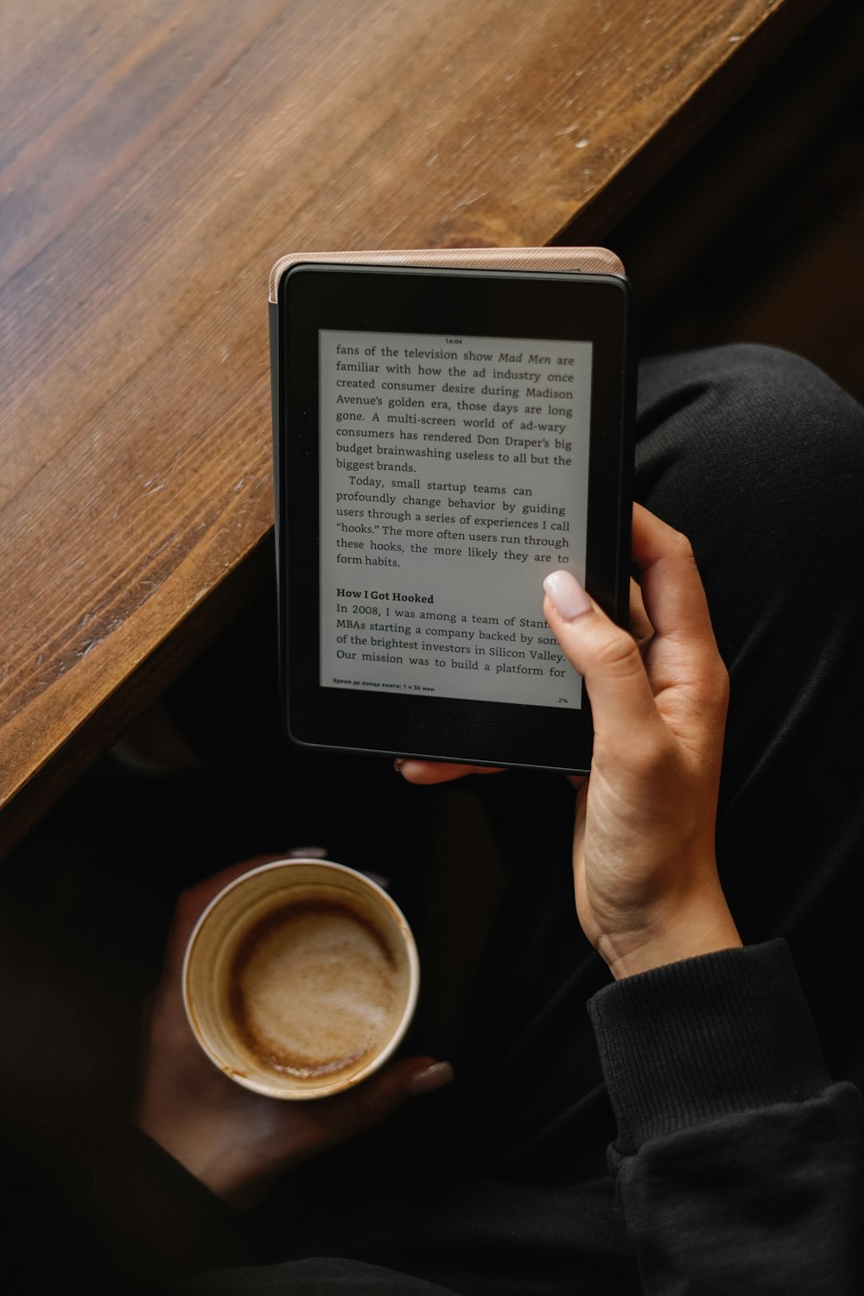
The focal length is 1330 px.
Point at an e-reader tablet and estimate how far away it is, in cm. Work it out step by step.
Position in the image: (446, 494)
Edges: (430, 759), (465, 253)
Apparent size = sqrt((465 - 430)^2 + (759 - 253)^2) = 507 px
Real size: about 16.7 cm
Distance from the camera = focal length * real size / apparent size = 1330 * 16.7 / 507 = 43.8 cm
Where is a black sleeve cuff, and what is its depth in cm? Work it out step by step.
Position in the image: (705, 1041)
Edges: (604, 1072), (809, 1010)
Apparent size = sqrt((809 - 604)^2 + (1072 - 1010)^2) = 214 px
Real size: about 6.9 cm
Distance from the camera = focal length * real size / apparent size = 1330 * 6.9 / 214 = 42.9 cm
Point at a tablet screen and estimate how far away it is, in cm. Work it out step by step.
Position in the image: (449, 512)
Edges: (444, 696), (454, 336)
Apparent size = sqrt((454 - 444)^2 + (696 - 336)^2) = 360 px
Real size: about 11.9 cm
Distance from the camera = focal length * real size / apparent size = 1330 * 11.9 / 360 = 44.0 cm
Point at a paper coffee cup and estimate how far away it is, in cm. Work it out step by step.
Position in the image: (300, 979)
Edges: (240, 1083), (359, 875)
Apparent size = sqrt((359 - 240)^2 + (1083 - 875)^2) = 240 px
Real size: about 9.4 cm
Distance from the camera = focal length * real size / apparent size = 1330 * 9.4 / 240 = 52.1 cm
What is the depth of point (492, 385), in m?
0.42
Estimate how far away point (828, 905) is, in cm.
49.2
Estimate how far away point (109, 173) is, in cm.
48.4
